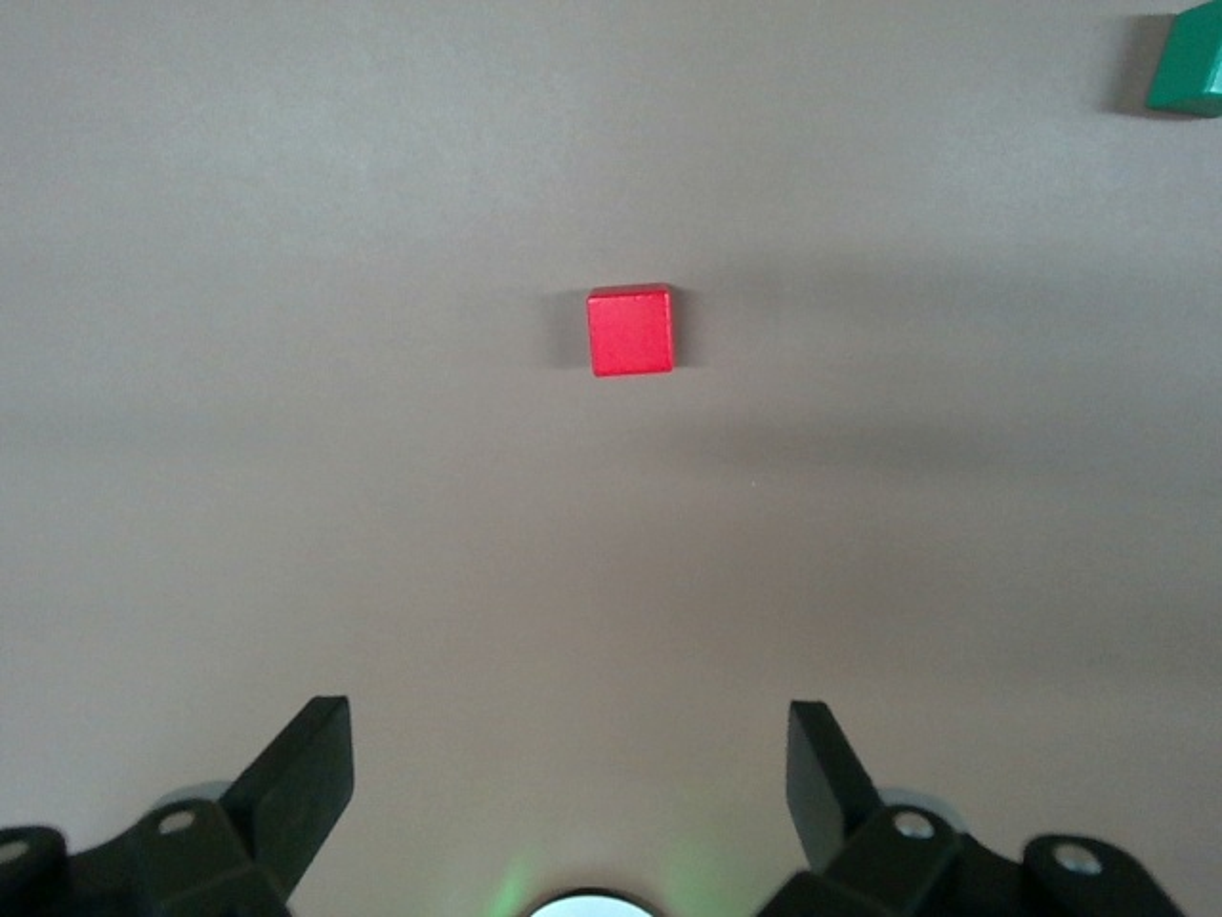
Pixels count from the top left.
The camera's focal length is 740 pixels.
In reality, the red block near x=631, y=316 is 4.8 centimetres wide.
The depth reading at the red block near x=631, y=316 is 44.4 centimetres.
